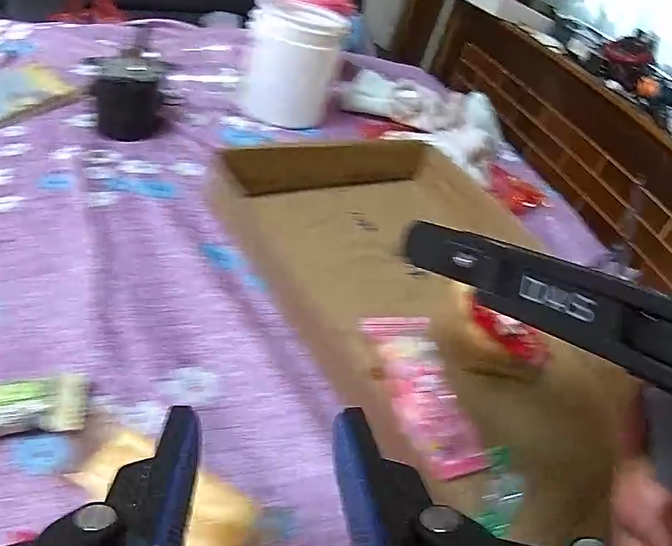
Prompt: What's the depth of the surface at x=495, y=405 in this frame? Roughly is fine.
Response: Approximately 282 millimetres.

Prompt: What distance is the surface at x=278, y=294 from the camera at? Roughly is fine.
Response: Approximately 275 millimetres.

Prompt: Need depth of the surface at x=603, y=440 from the camera. Roughly is fine.
Response: Approximately 293 millimetres.

Prompt: Please give distance of the surface at x=532, y=81 from the surface at x=316, y=288. Roughly is fine.
Response: Approximately 1060 millimetres.

Prompt: camera-to-surface at x=532, y=81 minus camera-to-surface at x=6, y=103? Roughly is fine.
Response: Approximately 761 millimetres.

